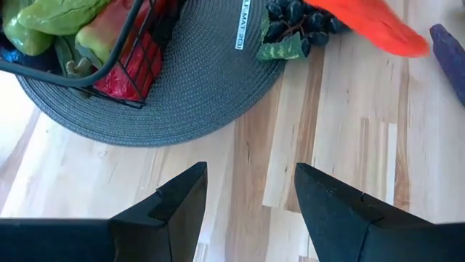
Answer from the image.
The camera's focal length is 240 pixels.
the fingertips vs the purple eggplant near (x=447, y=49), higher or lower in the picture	lower
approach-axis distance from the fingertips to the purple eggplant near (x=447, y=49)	171 millimetres
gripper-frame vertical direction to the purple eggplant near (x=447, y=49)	up
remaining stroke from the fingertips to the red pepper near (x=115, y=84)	131 millimetres
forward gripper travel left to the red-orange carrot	51 millimetres
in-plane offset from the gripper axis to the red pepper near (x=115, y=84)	125 millimetres to the left; 22 millimetres up
